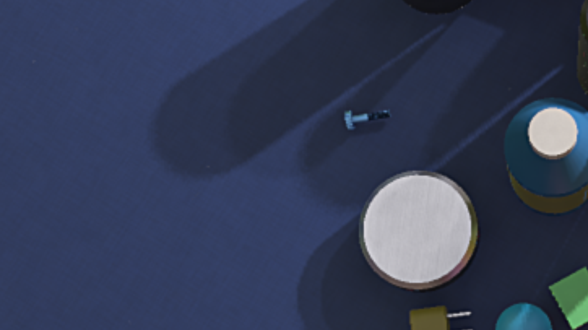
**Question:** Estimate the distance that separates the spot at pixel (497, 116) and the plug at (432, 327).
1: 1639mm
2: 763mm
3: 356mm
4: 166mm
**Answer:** 4

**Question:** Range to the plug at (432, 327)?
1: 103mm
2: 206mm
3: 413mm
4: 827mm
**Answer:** 4

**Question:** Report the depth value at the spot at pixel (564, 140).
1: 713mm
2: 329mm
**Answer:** 1

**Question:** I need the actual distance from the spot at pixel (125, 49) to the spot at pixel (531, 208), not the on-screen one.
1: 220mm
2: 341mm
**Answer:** 2

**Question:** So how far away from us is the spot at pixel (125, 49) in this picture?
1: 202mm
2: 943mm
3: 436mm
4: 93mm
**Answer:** 2

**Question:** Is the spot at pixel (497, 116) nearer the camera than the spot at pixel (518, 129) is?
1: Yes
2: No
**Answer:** 2

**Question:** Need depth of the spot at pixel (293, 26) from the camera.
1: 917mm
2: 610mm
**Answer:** 1

